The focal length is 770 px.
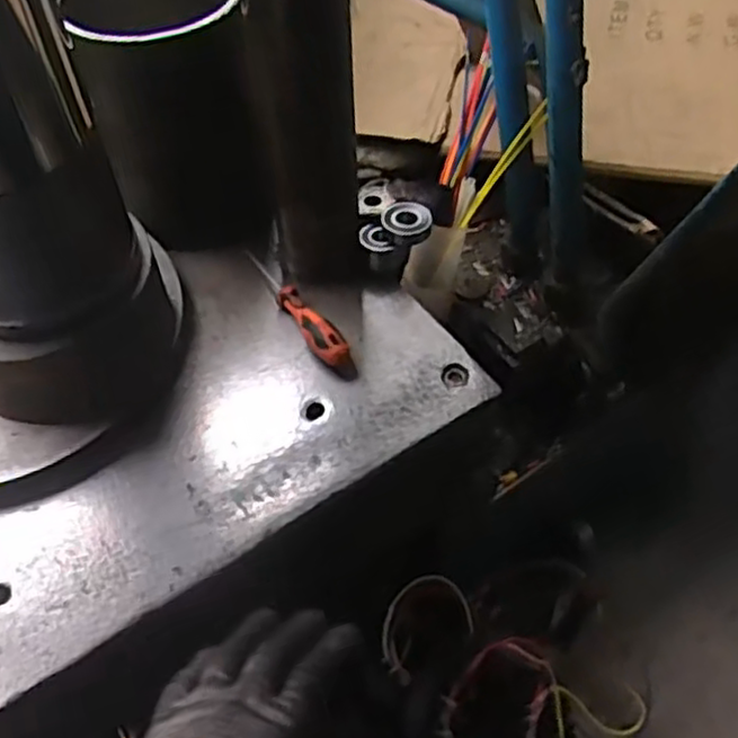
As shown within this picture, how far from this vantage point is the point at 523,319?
70.4 centimetres

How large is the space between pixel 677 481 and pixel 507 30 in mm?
605

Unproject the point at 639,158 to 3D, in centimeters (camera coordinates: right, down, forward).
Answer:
(25.1, -19.6, 71.7)

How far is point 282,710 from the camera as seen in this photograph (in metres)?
0.374

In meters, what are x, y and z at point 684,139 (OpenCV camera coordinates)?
(0.291, -0.212, 0.712)

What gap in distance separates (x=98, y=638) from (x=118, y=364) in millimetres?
169

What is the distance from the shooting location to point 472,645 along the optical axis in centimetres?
73.5

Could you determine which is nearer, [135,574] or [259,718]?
[259,718]

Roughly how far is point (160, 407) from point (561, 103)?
35.8 centimetres

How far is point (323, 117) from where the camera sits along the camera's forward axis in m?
0.518

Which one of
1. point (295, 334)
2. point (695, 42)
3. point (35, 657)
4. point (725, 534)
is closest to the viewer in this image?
point (35, 657)

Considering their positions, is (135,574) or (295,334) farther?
(295,334)

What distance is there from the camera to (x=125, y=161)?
0.585m

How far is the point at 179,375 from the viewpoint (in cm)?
55.9

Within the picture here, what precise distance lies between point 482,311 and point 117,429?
0.346 metres

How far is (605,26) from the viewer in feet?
2.459

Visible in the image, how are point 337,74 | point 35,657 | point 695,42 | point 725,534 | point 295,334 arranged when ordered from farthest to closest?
point 725,534 > point 695,42 > point 295,334 > point 337,74 > point 35,657

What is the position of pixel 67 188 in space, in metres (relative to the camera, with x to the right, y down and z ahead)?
(-0.169, -0.101, 0.432)

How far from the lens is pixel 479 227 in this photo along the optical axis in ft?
2.595

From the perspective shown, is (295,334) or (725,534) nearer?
(295,334)

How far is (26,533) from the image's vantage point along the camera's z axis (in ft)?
1.612

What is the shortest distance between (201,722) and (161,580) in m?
0.113

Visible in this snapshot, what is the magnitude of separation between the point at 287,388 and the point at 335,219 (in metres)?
0.134
